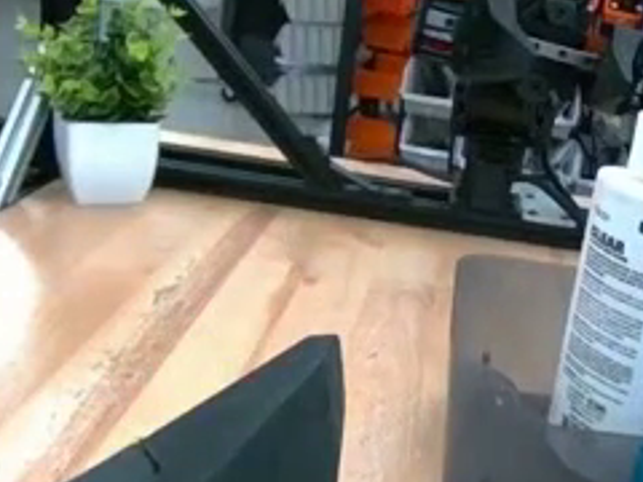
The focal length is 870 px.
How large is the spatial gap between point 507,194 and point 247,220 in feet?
0.727

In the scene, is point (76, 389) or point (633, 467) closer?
point (633, 467)

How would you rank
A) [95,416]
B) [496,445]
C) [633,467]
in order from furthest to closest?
[95,416]
[496,445]
[633,467]

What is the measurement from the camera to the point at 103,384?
0.479m

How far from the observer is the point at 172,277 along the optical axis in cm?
61.5

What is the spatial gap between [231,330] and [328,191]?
256 millimetres

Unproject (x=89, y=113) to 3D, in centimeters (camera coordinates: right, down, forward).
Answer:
(-16.6, -9.5, 70.0)

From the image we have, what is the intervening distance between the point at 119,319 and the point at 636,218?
0.318 metres

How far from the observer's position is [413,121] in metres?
2.462

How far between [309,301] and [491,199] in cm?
23.9

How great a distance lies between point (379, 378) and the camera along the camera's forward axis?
50.3 cm

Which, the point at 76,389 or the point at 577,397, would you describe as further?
the point at 76,389

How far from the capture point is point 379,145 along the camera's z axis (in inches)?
112.05

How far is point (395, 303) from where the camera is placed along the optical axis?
1.974 ft

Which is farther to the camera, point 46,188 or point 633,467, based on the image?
point 46,188

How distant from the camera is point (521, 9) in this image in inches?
22.55

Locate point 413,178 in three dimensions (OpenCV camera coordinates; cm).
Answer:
(9.2, -6.1, 85.0)

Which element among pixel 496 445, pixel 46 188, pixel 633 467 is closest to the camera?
pixel 633 467

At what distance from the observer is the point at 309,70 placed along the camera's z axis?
2940 mm

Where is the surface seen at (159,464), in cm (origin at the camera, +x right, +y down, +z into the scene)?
(-1.3, 1.8, 7.6)

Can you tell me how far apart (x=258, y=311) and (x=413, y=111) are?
1972 mm

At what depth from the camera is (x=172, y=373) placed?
19.50 inches
